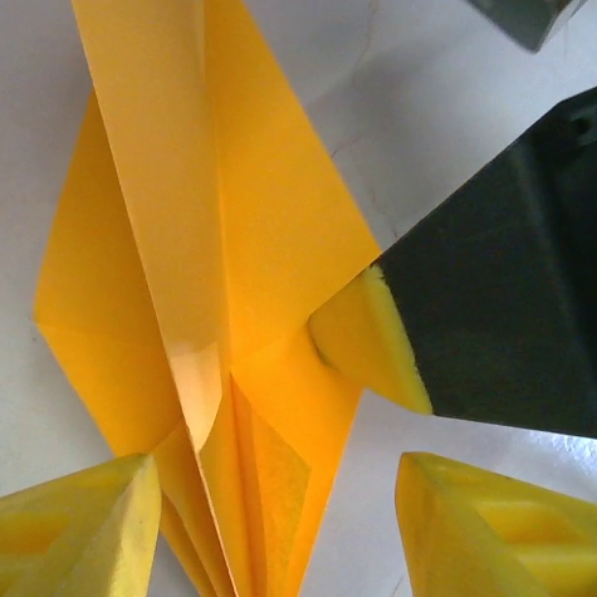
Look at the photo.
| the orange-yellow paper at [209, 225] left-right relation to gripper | left |
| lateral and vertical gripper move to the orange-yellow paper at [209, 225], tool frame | 19 mm left, 30 mm up |
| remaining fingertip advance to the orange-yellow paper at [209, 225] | 63 mm |
